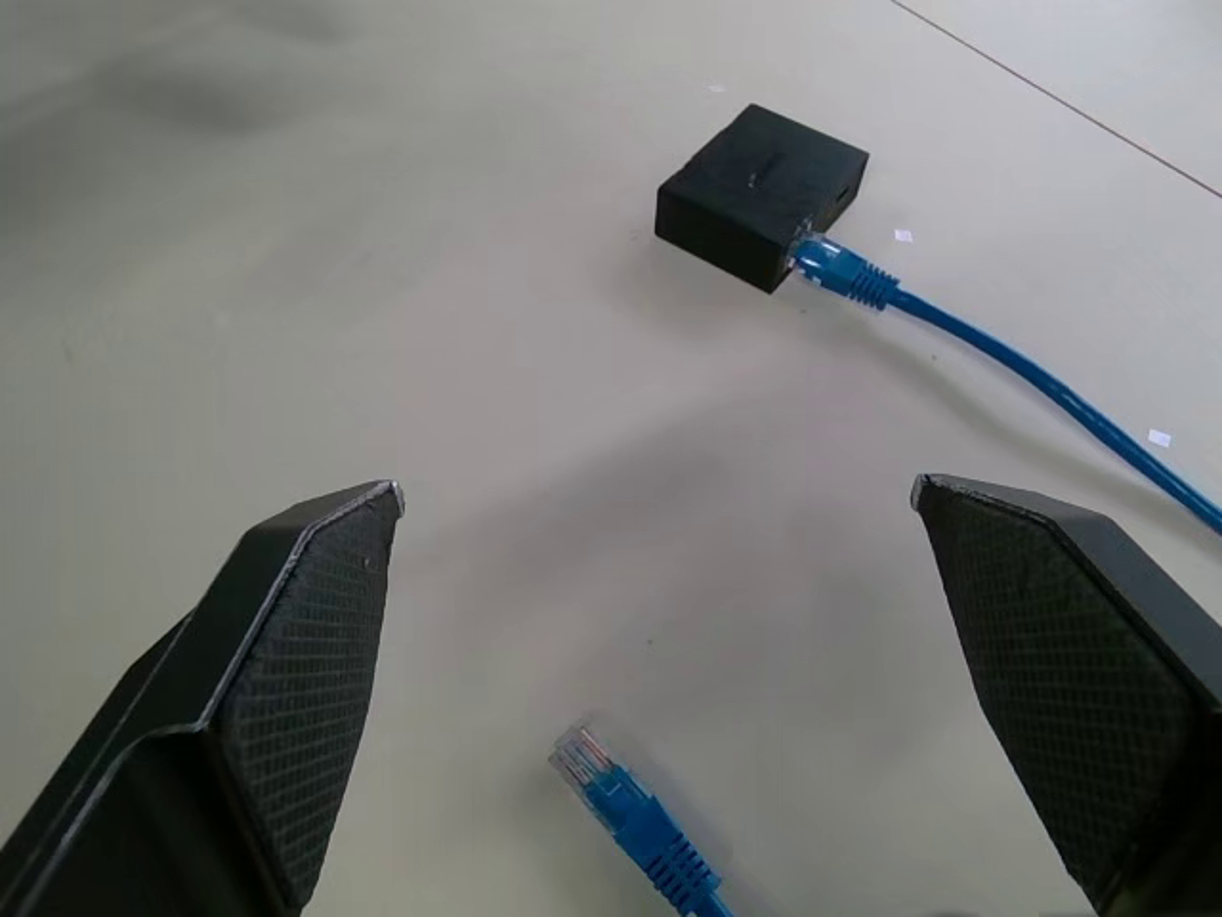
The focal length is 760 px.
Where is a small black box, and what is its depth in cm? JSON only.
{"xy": [770, 180], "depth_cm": 21.1}
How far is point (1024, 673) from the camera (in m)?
0.078
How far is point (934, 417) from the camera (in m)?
0.177
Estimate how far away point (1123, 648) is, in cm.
6.4
